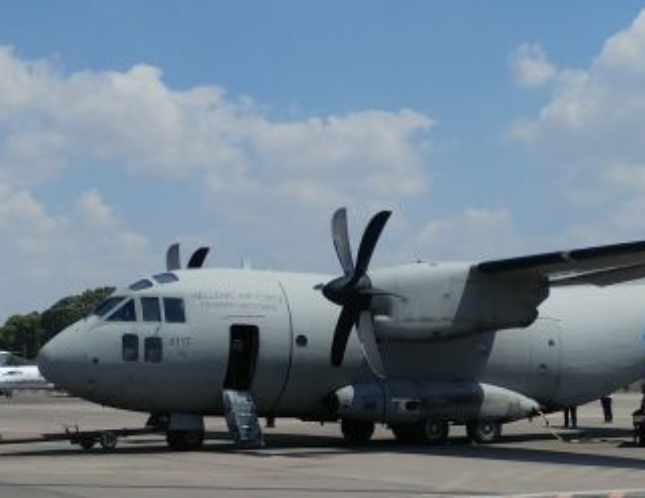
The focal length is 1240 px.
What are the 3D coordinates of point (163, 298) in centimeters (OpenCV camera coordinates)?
(-361, 112, 2856)

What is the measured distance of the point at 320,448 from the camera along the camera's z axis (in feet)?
98.2

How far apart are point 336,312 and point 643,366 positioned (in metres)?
9.80

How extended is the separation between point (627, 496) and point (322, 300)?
1222 centimetres

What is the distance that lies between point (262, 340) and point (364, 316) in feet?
8.04

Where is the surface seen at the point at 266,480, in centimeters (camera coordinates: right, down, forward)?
(-97, 405, 2187)

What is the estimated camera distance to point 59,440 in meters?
30.5

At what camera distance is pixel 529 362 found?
107 ft

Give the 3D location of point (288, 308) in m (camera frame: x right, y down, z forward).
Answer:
(-0.80, 1.40, 29.52)

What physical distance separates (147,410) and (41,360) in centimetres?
299

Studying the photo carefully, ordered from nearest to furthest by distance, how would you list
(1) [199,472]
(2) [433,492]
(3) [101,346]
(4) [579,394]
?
(2) [433,492] → (1) [199,472] → (3) [101,346] → (4) [579,394]

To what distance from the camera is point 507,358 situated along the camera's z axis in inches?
1265

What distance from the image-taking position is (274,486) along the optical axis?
2081cm

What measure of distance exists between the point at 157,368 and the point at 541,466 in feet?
29.1

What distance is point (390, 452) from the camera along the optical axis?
2881 centimetres

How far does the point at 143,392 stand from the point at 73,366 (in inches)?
66.8

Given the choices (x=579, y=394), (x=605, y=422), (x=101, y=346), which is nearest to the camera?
(x=101, y=346)

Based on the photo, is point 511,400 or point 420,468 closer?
point 420,468

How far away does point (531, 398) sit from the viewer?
32923 millimetres

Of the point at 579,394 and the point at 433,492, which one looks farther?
the point at 579,394

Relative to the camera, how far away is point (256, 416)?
2934 centimetres

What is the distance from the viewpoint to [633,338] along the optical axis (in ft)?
112

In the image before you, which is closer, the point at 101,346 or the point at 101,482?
the point at 101,482
